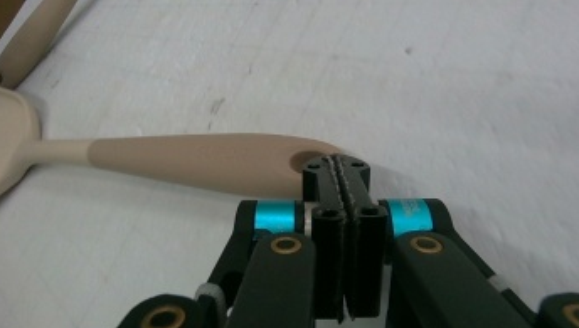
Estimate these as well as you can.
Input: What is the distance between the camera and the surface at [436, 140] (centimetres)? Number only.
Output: 10.4
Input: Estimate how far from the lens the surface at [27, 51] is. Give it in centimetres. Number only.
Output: 30.3
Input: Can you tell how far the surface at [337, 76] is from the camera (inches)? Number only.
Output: 5.2
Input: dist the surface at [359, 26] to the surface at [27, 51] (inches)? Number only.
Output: 11.6
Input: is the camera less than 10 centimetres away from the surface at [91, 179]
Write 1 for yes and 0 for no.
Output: 0
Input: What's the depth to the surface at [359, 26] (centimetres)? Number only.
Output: 13.6
